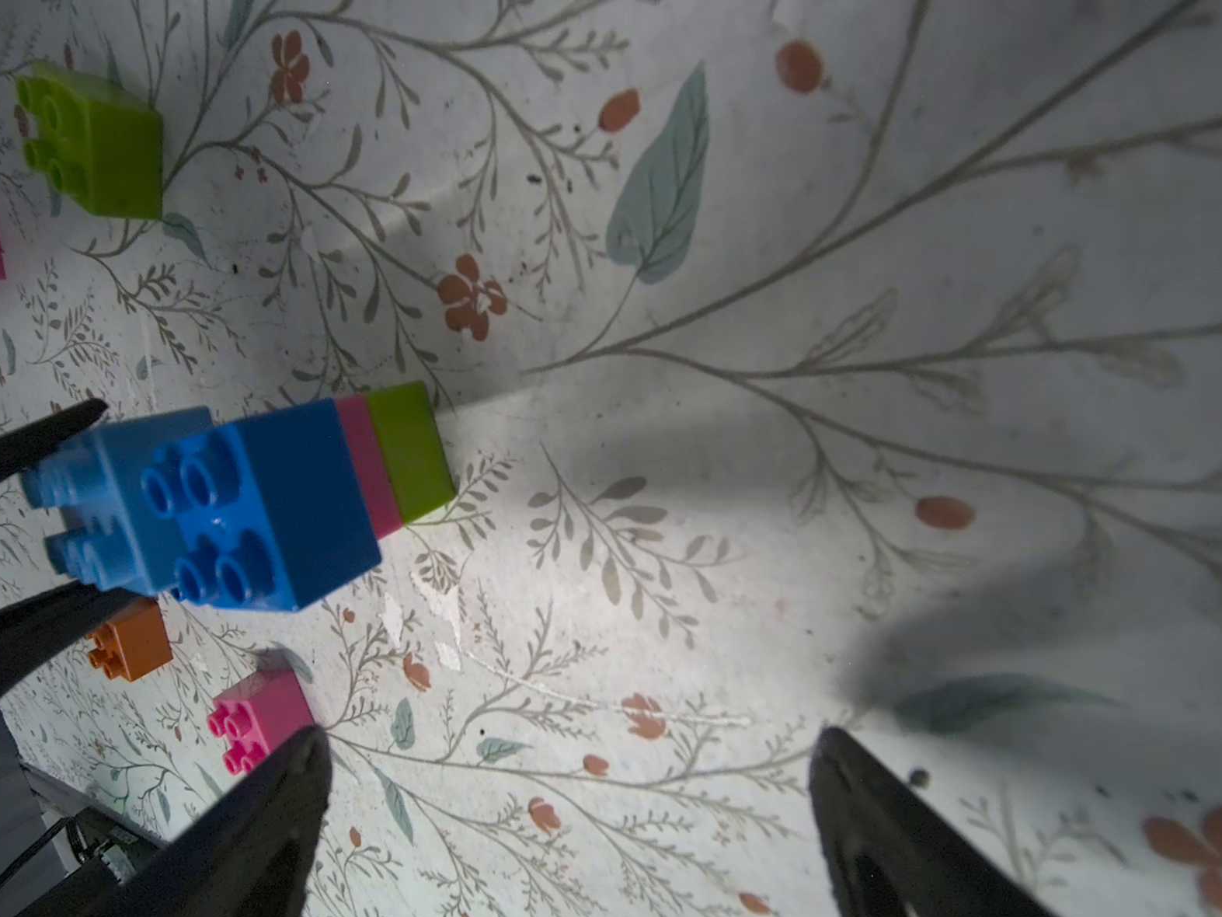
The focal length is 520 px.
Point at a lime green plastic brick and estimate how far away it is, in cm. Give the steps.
Location: (98, 147)
Endpoints: (29, 140), (161, 141)
Apparent size = √((161 - 29)² + (141 - 140)²) = 132 px
Real size ≈ 4.3 cm
Distance = focal length × real size / apparent size = 520 × 4.3 / 132 = 16.9 cm
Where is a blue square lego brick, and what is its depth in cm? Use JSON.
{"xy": [119, 549], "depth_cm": 10.1}
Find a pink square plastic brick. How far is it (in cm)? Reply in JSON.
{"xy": [259, 713], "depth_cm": 20.1}
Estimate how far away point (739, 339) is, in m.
0.098
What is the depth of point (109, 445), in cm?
9.6
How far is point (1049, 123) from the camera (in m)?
0.071
